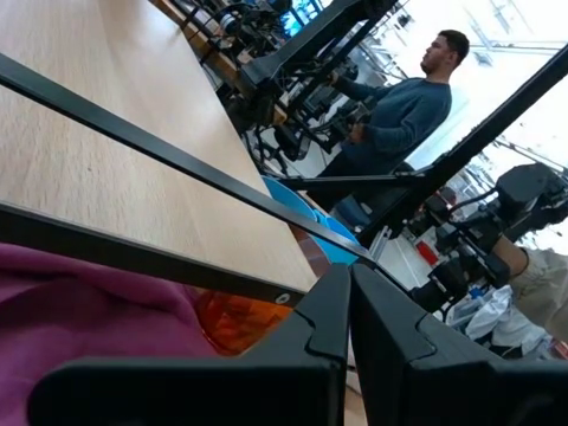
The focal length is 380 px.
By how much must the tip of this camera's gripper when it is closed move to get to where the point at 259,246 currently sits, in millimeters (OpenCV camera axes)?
(-31, -4, 72)

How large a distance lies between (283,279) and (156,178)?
0.224ft

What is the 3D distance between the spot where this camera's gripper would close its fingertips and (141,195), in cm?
8.0

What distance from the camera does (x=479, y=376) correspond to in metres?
0.037

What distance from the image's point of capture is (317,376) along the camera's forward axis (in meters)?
0.034

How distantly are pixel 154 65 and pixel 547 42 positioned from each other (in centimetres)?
403.4

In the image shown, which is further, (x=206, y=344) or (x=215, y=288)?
(x=206, y=344)

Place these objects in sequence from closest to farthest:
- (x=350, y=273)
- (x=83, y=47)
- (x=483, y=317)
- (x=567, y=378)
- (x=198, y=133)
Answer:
1. (x=567, y=378)
2. (x=350, y=273)
3. (x=83, y=47)
4. (x=198, y=133)
5. (x=483, y=317)

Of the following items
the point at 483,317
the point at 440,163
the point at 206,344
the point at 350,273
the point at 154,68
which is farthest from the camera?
the point at 483,317

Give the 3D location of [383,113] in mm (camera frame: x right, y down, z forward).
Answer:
(509, -506, 1906)

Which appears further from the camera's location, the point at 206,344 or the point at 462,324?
the point at 462,324

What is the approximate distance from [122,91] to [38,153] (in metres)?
0.091

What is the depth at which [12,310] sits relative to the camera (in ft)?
0.749

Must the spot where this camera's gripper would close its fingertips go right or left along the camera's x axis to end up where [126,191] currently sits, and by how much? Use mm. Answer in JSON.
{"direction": "left", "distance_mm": 73}

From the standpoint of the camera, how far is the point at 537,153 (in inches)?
147.17

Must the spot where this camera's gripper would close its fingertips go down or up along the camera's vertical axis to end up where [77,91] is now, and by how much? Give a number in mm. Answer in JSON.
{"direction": "up", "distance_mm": 70}

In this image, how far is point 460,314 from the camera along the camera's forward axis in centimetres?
298.1

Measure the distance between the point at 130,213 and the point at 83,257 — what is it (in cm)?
1.9

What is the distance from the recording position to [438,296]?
34.59 inches

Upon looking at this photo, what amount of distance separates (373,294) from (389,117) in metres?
1.947

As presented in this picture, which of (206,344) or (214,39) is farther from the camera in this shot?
(214,39)

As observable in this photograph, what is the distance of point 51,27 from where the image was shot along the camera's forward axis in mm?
189

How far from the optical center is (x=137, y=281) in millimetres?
284

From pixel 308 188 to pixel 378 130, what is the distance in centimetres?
120.6

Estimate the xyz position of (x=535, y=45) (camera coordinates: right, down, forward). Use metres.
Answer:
(2.278, -1.520, 3.257)

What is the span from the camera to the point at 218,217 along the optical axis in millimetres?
171

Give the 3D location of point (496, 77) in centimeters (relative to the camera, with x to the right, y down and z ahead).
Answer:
(208.2, -132.9, 356.6)
